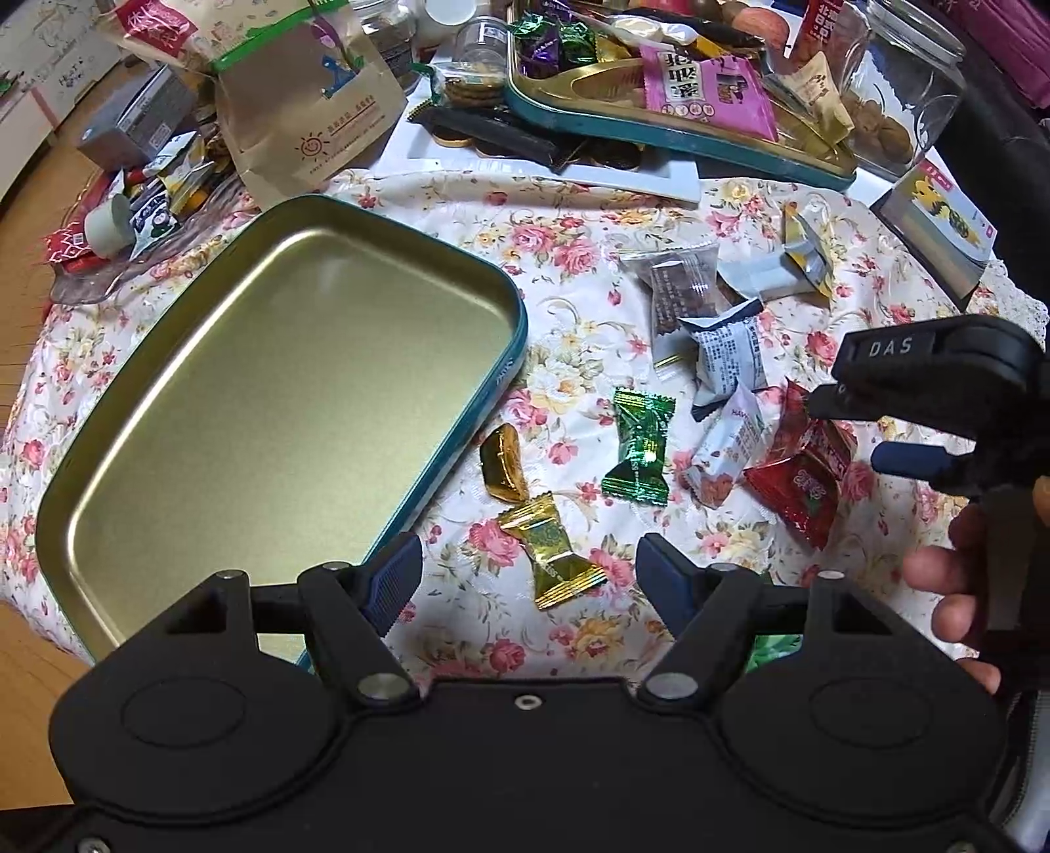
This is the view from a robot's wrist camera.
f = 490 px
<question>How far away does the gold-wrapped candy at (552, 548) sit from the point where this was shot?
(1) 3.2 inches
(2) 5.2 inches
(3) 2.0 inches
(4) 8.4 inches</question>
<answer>4</answer>
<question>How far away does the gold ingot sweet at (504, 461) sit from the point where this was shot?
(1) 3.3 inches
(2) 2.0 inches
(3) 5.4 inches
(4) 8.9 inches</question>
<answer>4</answer>
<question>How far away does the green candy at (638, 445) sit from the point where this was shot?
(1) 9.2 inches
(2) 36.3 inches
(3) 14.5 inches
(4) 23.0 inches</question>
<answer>1</answer>
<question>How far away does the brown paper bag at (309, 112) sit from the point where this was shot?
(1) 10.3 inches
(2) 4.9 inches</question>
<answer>1</answer>
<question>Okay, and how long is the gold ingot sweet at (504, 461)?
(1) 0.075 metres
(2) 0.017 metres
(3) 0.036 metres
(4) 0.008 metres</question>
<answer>3</answer>
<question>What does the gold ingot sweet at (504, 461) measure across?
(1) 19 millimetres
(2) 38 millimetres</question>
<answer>1</answer>
